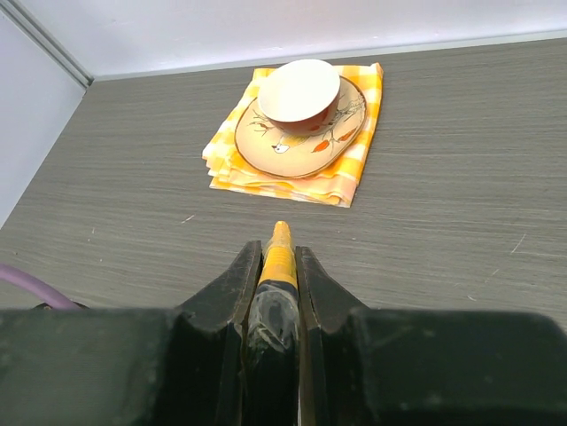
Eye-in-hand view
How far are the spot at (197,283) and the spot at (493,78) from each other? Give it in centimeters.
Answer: 49.5 cm
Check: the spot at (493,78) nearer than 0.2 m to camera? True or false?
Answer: false
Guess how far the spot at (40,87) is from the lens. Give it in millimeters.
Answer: 778 mm
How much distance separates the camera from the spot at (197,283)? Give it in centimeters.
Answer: 47.3 cm
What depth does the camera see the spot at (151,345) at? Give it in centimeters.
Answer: 3.2 cm
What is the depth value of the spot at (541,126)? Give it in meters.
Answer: 0.421 m
